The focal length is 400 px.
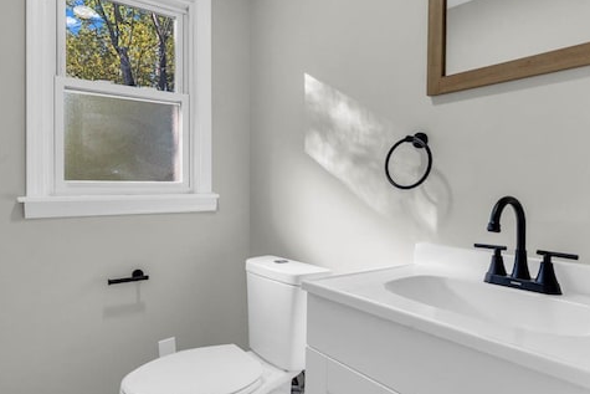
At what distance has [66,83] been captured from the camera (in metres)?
1.66

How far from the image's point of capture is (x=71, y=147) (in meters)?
1.71

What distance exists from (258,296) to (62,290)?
2.75ft

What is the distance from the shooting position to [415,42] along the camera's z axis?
4.70 ft

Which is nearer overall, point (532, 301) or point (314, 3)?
point (532, 301)

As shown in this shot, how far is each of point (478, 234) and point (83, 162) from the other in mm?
1597

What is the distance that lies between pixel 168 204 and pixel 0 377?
0.96m

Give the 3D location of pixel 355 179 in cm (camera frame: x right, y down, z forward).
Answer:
(24, -7, 164)

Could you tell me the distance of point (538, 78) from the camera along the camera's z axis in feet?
3.79

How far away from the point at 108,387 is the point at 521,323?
167cm

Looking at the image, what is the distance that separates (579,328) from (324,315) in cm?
57

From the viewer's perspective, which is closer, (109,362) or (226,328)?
(109,362)

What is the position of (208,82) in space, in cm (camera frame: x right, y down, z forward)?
(-45, -59, 204)

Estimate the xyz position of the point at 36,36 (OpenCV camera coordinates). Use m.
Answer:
(-1.05, -0.65, 1.54)

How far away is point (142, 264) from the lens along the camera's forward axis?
72.9 inches

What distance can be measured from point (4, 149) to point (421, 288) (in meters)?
1.60

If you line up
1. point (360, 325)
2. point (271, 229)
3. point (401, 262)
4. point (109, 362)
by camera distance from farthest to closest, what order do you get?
point (271, 229)
point (109, 362)
point (401, 262)
point (360, 325)

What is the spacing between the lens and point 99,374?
175 centimetres

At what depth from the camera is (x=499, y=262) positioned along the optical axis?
115cm

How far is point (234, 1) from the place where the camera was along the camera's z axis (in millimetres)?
2159

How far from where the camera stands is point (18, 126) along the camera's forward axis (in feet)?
4.99

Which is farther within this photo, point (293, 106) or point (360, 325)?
point (293, 106)

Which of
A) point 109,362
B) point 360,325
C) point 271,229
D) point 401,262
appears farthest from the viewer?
point 271,229
